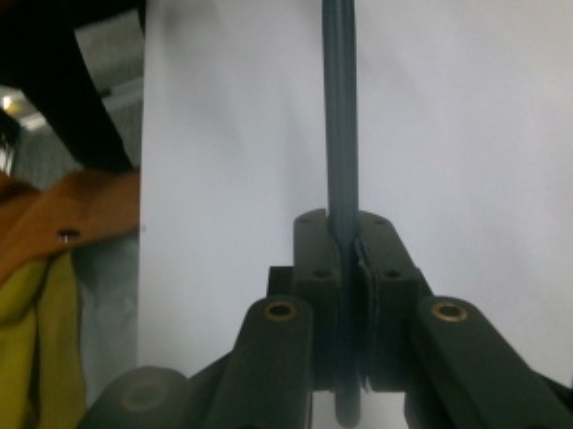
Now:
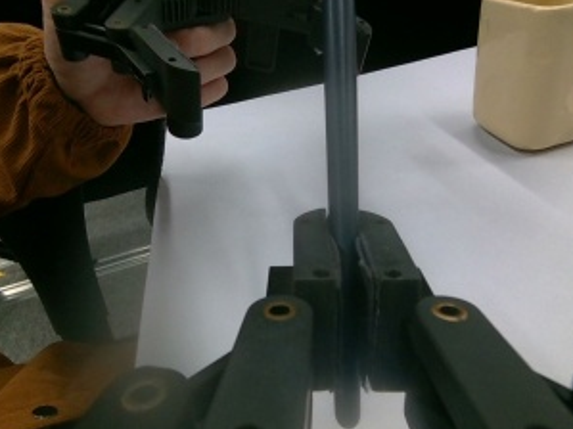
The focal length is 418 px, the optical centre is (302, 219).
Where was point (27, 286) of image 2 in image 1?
[42, 117]
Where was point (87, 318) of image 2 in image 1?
[102, 148]
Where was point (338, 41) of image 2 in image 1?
moved
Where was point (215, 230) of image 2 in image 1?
[215, 46]
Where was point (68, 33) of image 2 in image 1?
moved
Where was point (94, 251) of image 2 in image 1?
[106, 81]
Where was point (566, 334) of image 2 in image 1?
out of view
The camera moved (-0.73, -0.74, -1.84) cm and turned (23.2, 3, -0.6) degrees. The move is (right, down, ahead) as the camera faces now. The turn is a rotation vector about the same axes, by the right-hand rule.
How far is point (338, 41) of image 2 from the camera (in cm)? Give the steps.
Match in image 1: it moved, so can't triangulate
Depth: about 8.3 cm
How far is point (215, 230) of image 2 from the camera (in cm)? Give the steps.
Match in image 1: (215, 46)
Lens distortion: small
Corrected for the turn = (215, 46) rotated by (-23.2, -3, 0.6) degrees = (200, 222)
Shift in x = 200 - 215 = -15 px
Pixels from centre = 200 - 302 = -102 px
Depth = (focal length * move right - pixels from centre * move ahead) / shift = (418 * (-0.73) - (-102) * (-1.84)) / (-15) = (-305.14 - 187.68) / (-15) = -492.82 / (-15) = 32.9 cm
